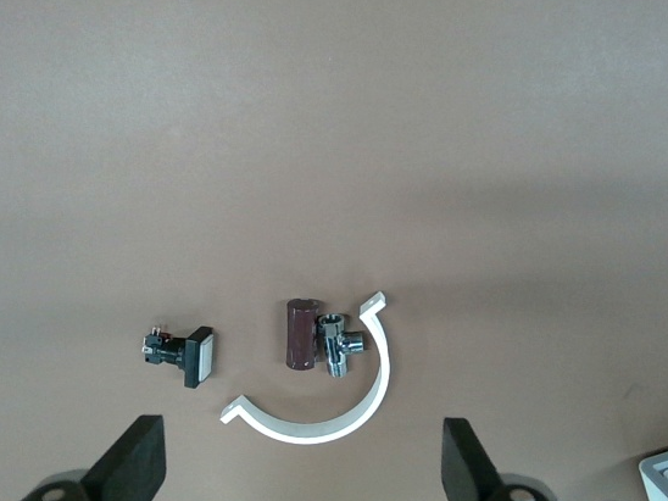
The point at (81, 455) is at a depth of 48.8cm.
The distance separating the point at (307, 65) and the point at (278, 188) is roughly 10.6cm.
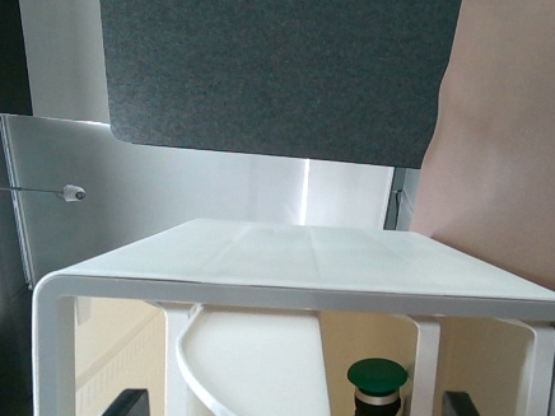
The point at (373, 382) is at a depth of 30.4cm.
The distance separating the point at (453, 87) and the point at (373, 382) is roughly 38.7cm.
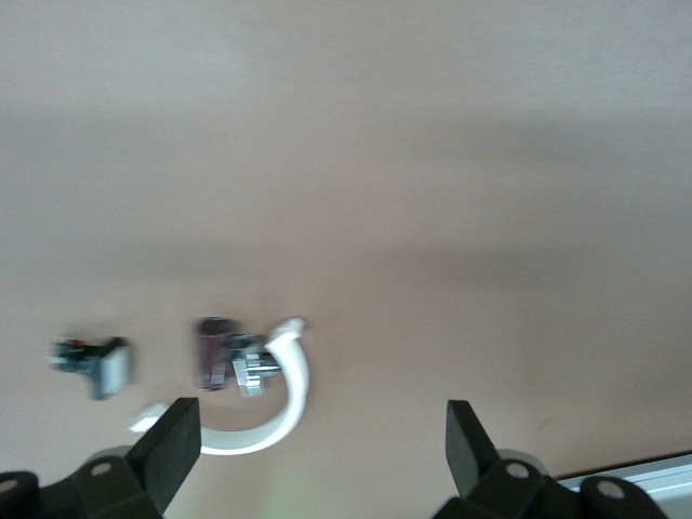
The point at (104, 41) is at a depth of 29.3cm.
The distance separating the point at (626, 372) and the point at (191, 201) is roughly 42.0cm.
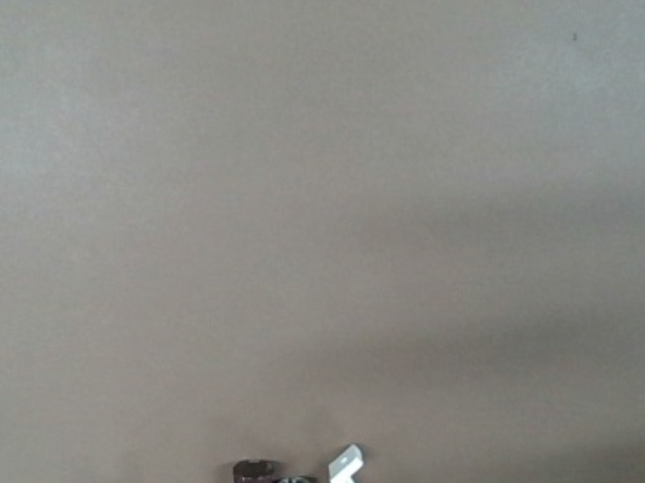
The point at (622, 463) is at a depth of 51.7cm.
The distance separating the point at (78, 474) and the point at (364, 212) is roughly 27.1cm.
